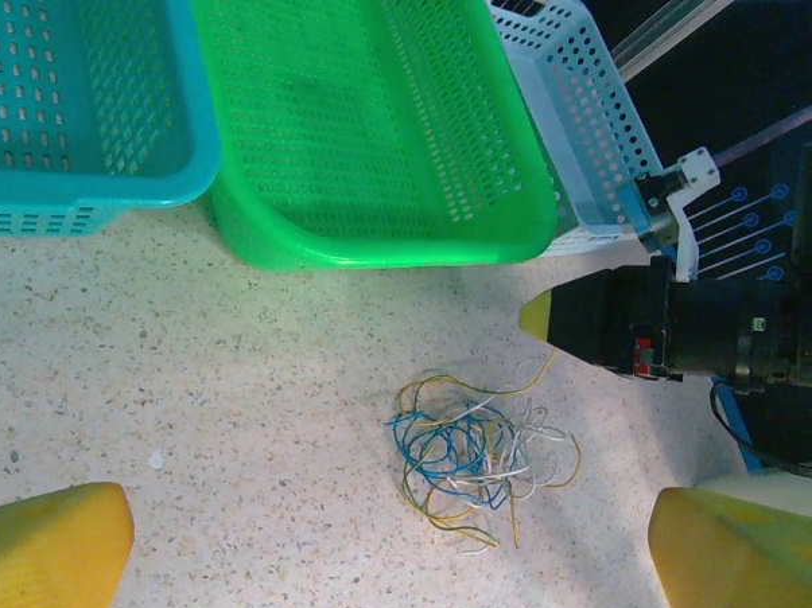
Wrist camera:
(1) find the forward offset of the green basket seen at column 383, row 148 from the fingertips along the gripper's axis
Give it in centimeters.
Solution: Around 40.3 cm to go.
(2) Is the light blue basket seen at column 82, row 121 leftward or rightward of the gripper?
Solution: Going by the photo, left.
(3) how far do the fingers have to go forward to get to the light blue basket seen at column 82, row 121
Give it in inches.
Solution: I'd say 10.2 in.
